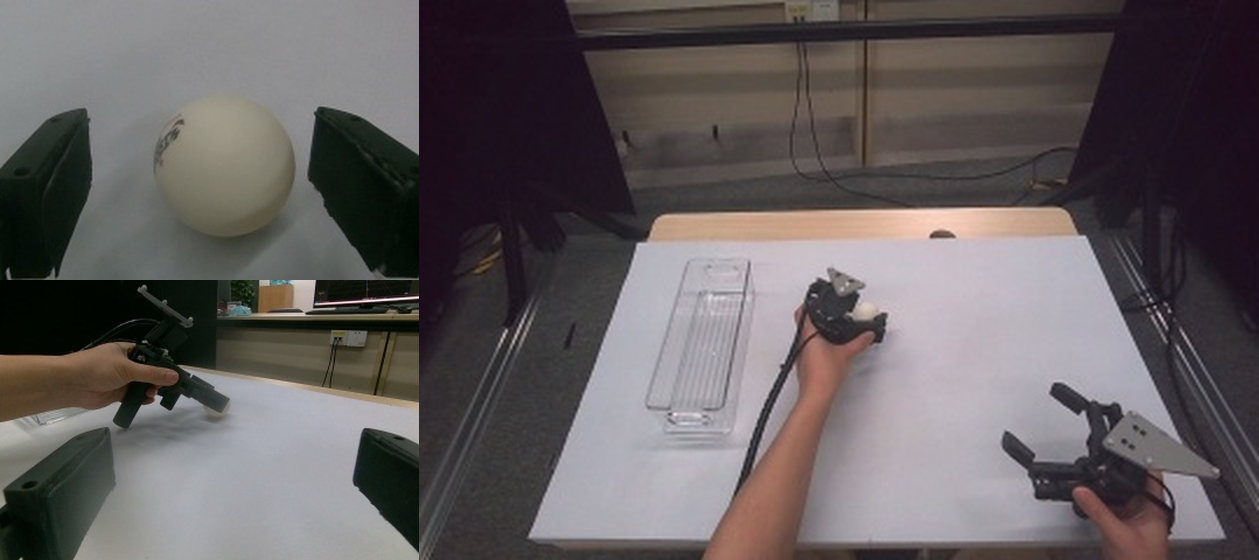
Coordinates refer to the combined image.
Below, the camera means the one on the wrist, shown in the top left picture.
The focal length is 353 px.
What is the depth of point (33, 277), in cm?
6.6
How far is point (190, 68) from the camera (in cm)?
15.0
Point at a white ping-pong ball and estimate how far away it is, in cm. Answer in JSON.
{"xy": [224, 162], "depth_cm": 7.4}
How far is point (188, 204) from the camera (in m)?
0.078
